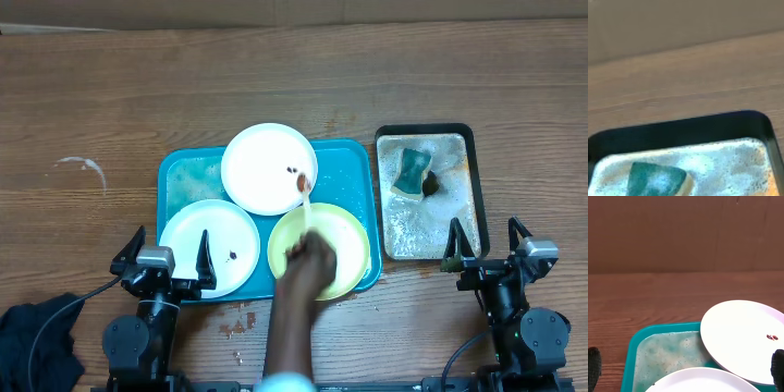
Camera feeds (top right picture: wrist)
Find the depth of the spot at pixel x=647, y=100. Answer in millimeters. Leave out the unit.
502
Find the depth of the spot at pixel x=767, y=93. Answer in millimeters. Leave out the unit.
459
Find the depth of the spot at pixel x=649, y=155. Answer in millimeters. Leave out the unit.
372
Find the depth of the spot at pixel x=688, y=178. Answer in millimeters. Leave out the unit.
321
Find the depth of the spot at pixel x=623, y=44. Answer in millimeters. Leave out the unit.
625
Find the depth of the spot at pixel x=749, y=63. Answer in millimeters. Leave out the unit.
531
